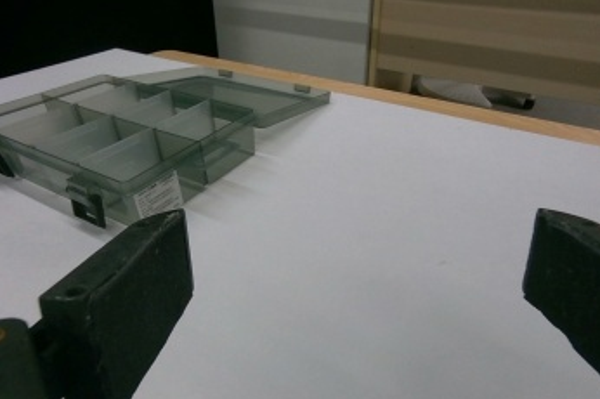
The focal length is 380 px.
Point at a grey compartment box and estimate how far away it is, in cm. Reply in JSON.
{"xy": [125, 143], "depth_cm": 26.6}
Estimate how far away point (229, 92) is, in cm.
44.9
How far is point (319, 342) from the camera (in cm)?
18.3
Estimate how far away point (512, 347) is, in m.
0.18
